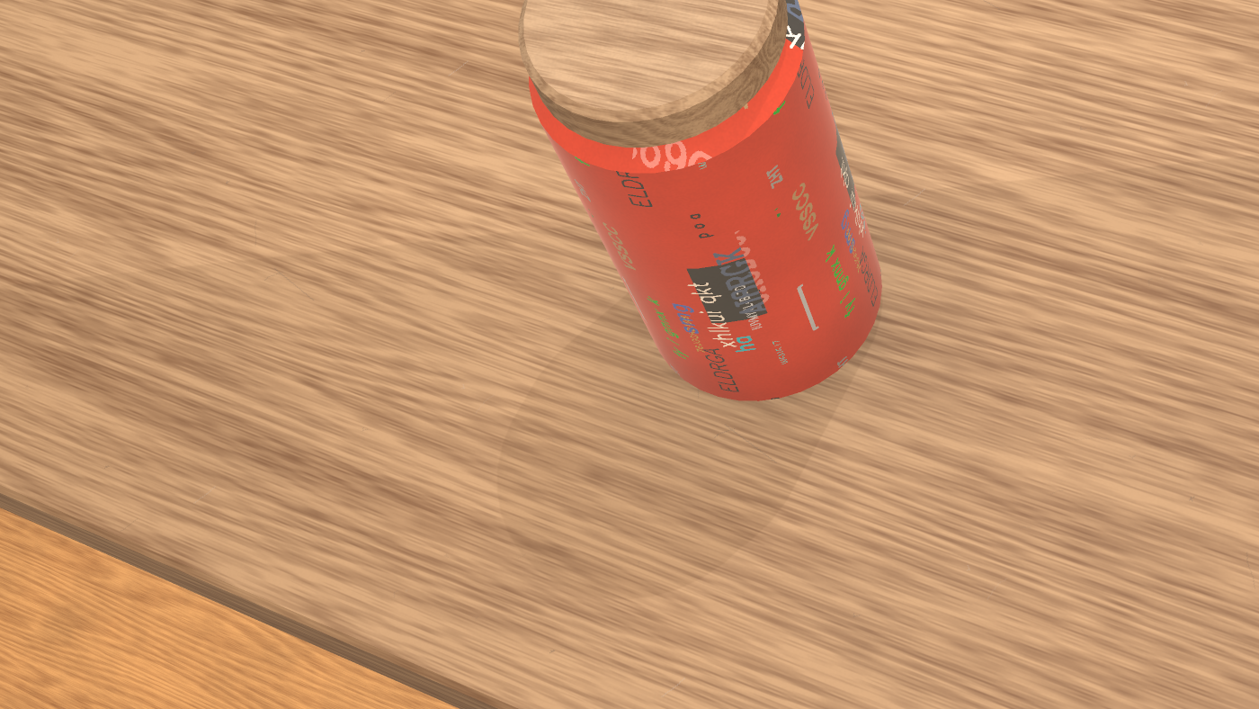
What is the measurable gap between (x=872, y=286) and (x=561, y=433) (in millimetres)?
104

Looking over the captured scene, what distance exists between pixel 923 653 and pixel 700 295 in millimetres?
115

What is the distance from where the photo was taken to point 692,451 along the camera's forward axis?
0.621 metres

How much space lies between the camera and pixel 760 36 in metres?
0.499

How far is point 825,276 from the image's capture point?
576 millimetres

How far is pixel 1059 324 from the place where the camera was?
60.9 centimetres

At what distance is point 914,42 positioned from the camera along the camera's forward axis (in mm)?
670

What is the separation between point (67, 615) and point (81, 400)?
911 mm

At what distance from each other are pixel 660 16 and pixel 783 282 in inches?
3.57

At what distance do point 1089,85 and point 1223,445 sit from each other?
0.422 ft

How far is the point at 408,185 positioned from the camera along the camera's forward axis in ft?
2.282

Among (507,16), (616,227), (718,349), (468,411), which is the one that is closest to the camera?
(616,227)

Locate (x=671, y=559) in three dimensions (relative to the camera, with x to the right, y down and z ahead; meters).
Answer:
(0.012, 0.059, 0.606)

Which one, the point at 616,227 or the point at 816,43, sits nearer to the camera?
the point at 616,227

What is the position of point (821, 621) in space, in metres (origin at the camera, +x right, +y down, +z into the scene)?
(0.053, 0.074, 0.585)

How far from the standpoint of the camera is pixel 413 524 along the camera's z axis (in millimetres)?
634

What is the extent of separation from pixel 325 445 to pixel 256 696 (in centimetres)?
86.6

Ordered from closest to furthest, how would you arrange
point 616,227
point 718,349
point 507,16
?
point 616,227 → point 718,349 → point 507,16

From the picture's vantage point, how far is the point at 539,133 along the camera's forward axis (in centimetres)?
69.2

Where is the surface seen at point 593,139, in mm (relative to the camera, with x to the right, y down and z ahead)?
(-9, -52, 512)

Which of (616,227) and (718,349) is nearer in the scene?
(616,227)

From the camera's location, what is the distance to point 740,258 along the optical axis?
549 millimetres

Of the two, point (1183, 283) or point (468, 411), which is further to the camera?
point (468, 411)
